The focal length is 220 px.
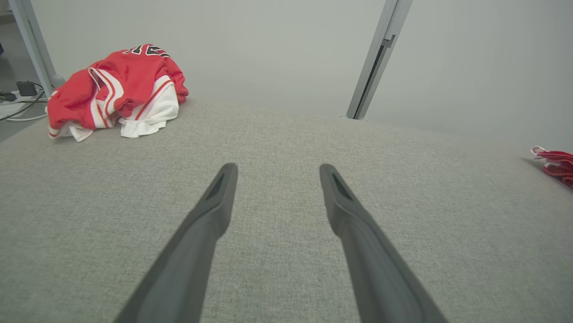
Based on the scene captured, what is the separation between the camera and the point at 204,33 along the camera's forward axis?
59.9cm

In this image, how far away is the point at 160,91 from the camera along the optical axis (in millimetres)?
324

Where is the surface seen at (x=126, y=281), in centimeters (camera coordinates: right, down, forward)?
(-11.3, 8.9, 14.9)

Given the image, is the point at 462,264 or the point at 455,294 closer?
the point at 455,294

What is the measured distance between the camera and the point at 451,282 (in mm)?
180

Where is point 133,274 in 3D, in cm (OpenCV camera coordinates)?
(-11.0, 8.6, 15.4)

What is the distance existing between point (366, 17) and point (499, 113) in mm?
580

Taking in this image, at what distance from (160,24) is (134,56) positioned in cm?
32.0

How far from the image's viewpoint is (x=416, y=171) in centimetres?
29.9

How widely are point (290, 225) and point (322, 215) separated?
0.035 metres

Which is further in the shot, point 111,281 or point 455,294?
point 455,294

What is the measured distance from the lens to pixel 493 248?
21.2 cm

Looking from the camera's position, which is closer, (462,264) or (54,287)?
(54,287)

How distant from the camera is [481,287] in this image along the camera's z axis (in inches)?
7.08

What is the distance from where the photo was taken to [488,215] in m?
0.249

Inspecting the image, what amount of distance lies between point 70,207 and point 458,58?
0.886m

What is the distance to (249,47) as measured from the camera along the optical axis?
2.028 ft

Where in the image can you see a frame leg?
(32, 54)
